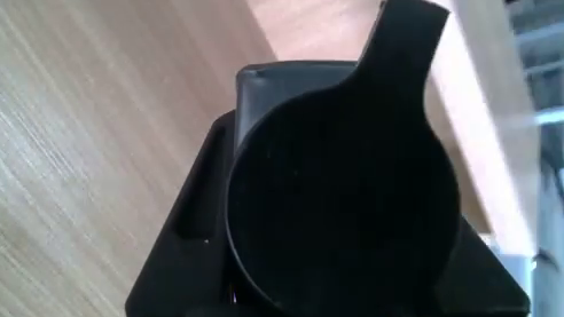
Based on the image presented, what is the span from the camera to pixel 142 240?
1.092 feet

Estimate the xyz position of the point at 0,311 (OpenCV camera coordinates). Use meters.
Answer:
(-0.199, 0.109, 0.259)

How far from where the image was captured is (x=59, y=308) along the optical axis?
286 millimetres

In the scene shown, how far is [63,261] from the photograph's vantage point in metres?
0.288

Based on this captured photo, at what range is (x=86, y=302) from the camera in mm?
300

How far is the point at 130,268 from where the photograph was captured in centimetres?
32.6

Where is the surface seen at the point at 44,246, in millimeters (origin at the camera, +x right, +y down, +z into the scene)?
(-181, 67, 279)

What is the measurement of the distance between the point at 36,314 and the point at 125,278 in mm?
69

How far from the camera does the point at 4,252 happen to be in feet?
0.859

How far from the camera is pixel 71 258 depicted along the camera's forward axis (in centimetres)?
29.2

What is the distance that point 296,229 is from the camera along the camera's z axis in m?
0.068

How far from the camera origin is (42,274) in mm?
278

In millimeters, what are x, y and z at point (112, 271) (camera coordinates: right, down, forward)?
(-144, 97, 316)
